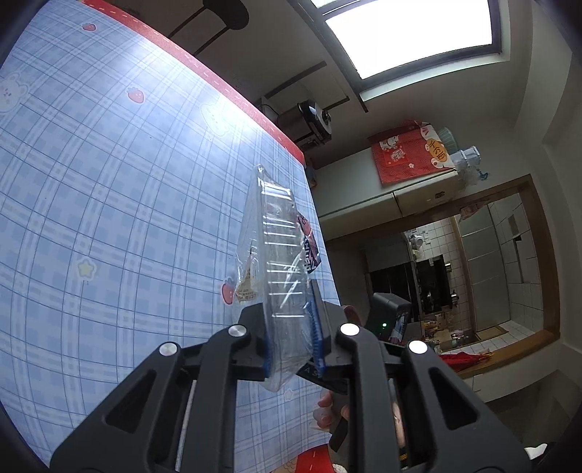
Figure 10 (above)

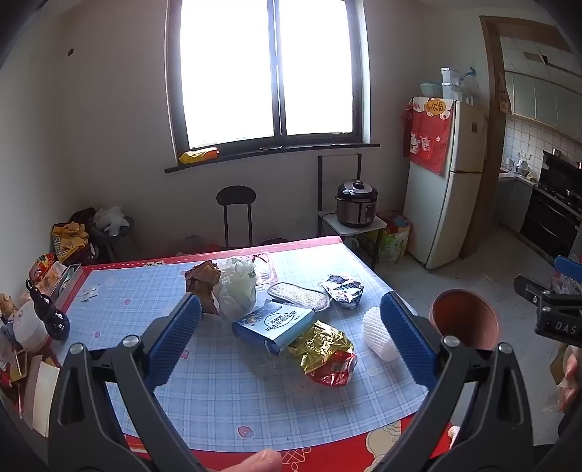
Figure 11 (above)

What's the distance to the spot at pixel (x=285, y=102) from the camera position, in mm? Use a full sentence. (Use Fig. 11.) Along the camera's viewing axis, the spot at pixel (x=285, y=102) is 1405 millimetres out.
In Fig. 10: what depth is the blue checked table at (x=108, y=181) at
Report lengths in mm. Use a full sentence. The z-distance from the camera to the blue checked table at (x=108, y=181) is 152 millimetres.
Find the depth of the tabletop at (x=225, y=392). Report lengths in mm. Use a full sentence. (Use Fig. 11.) The photo places the tabletop at (x=225, y=392) at a depth of 347 millimetres.
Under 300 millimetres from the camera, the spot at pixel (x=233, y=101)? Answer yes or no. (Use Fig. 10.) No.
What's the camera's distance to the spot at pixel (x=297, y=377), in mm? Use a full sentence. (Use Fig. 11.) The camera sees the spot at pixel (x=297, y=377) at a depth of 379 millimetres.
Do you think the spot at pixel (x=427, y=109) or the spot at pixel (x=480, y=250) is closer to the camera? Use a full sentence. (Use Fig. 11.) Comparing the spot at pixel (x=427, y=109) with the spot at pixel (x=480, y=250), the nearer to the camera is the spot at pixel (x=427, y=109).
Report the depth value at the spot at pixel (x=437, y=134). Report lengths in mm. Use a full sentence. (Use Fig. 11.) Measured from the camera, the spot at pixel (x=437, y=134) is 1234 millimetres away.
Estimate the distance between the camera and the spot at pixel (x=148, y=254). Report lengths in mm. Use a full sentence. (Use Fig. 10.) Measured from the camera, the spot at pixel (x=148, y=254) is 175 millimetres away.
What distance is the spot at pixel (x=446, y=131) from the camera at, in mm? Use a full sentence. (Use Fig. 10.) The z-distance from the camera to the spot at pixel (x=446, y=131) is 1269 millimetres.
